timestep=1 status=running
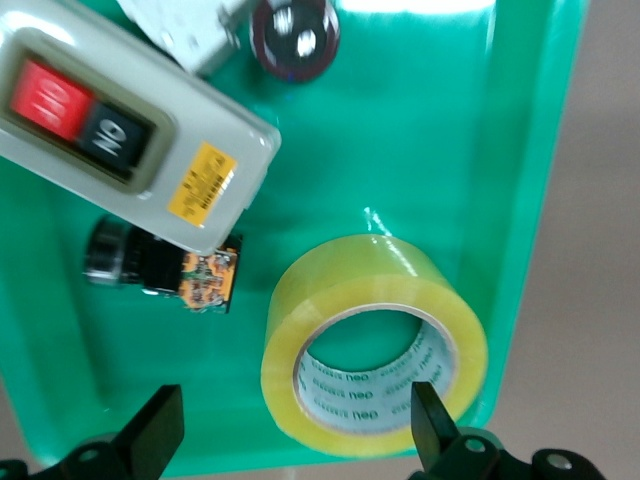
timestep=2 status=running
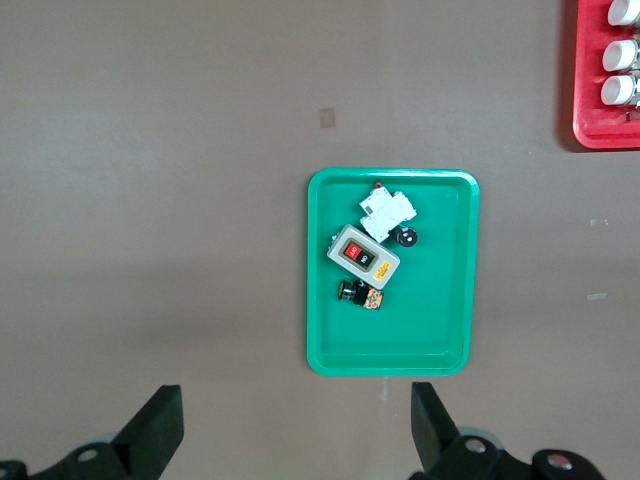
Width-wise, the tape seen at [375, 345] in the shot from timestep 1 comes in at 4.2 in.
